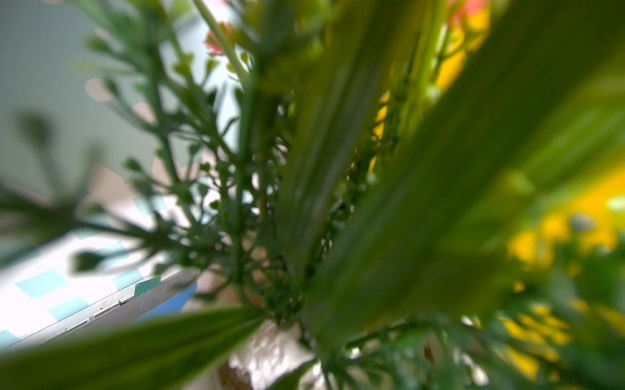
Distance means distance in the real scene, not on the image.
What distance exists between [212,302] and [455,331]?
94 millimetres

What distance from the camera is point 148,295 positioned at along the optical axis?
0.964ft

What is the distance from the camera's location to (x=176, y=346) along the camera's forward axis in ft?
0.234

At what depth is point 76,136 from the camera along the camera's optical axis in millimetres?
212

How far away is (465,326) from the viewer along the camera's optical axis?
0.070 meters

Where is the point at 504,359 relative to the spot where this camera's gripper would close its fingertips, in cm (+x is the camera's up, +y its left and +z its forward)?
(0.3, -5.5, -3.1)

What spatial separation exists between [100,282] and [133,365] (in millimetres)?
329

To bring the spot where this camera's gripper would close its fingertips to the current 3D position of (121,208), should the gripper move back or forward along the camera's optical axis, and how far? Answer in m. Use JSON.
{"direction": "forward", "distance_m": 0.168}

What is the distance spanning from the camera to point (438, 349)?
83 millimetres

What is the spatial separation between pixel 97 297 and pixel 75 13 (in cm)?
30.5

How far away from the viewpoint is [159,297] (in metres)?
0.285

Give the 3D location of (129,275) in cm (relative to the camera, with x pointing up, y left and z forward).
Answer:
(-11.2, 25.9, 30.3)

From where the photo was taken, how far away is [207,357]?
3.05 inches

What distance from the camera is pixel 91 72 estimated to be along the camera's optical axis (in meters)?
0.200

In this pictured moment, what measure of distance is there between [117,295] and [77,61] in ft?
0.892

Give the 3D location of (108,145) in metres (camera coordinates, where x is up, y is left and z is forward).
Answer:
(0.043, 0.219, 0.231)

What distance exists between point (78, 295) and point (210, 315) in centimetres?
32.9

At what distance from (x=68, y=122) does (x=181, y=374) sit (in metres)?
0.257

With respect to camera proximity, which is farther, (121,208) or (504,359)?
(121,208)

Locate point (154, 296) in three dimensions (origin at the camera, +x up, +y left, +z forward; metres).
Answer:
(-0.134, 0.213, 0.289)

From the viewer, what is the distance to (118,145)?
236 millimetres
